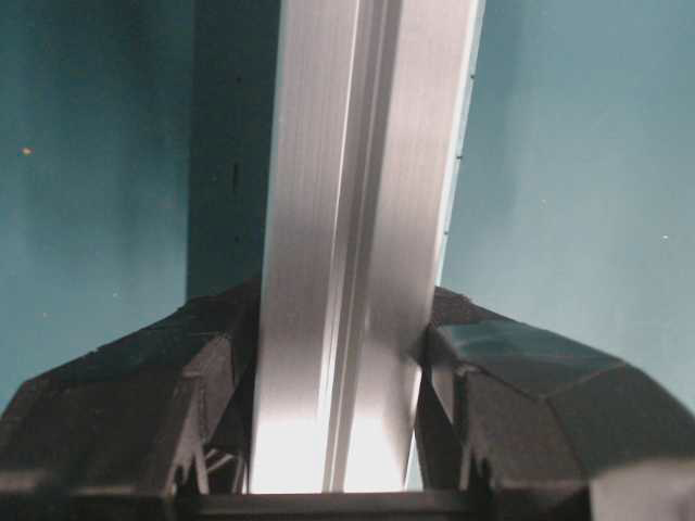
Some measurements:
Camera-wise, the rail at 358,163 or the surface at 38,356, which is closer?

the rail at 358,163

